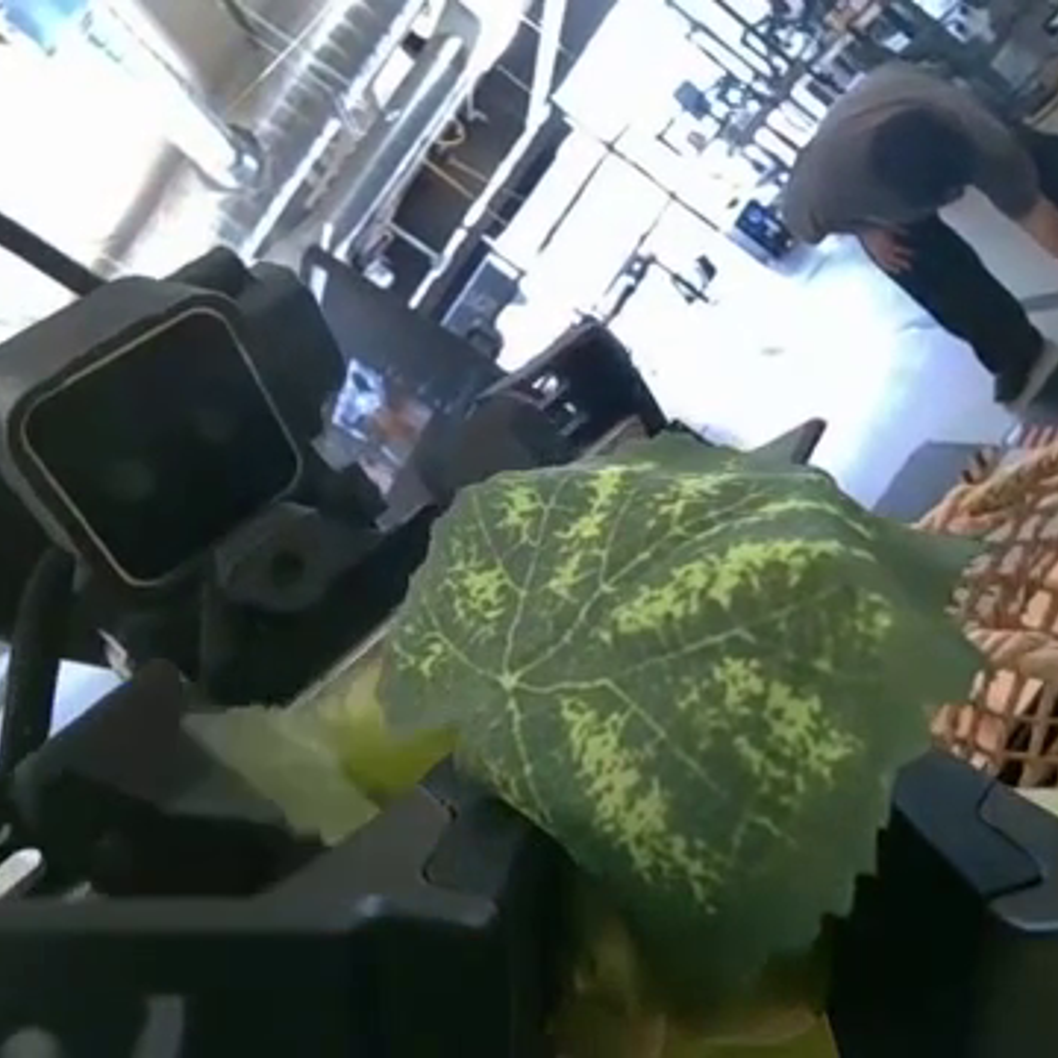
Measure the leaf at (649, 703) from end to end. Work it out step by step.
Real span ≈ 3.7 cm
Endpoints: (567, 854), (783, 460)
Apparent span = √((783 - 567)² + (854 - 460)²) = 449 px
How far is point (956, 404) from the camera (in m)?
3.039
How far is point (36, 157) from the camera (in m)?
3.165
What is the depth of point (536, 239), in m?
5.003
